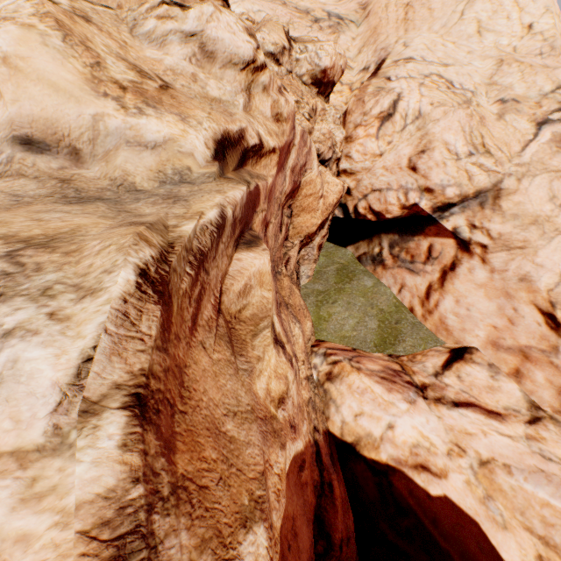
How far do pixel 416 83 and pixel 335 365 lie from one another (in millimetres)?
13503

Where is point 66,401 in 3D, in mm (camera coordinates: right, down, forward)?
(-1142, 647, 1495)

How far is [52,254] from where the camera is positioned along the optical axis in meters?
1.89

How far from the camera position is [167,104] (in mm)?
4477

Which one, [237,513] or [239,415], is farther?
[239,415]

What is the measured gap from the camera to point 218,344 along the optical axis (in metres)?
3.57

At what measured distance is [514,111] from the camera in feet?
38.9

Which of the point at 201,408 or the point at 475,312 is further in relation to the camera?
the point at 475,312

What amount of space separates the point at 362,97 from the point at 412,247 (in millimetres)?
7874

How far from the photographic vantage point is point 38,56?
12.1 feet

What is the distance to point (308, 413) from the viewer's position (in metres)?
7.84

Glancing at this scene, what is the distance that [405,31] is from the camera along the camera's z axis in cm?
1702

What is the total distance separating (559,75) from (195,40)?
15.7 m

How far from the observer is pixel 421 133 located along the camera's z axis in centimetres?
1260

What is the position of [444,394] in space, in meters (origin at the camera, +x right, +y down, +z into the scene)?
(5.99, 4.17, 10.23)

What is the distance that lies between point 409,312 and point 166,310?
1375cm

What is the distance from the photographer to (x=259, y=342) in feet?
15.4

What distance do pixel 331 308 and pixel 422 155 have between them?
7982 mm

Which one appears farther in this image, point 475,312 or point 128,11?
point 475,312

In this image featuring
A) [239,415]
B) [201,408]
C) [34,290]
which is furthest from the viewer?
[239,415]

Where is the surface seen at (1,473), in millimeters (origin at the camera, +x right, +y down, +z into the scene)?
(-1249, 865, 1255)

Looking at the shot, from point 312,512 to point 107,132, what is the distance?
23.4 feet

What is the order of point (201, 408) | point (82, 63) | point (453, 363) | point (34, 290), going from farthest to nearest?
point (453, 363), point (82, 63), point (201, 408), point (34, 290)
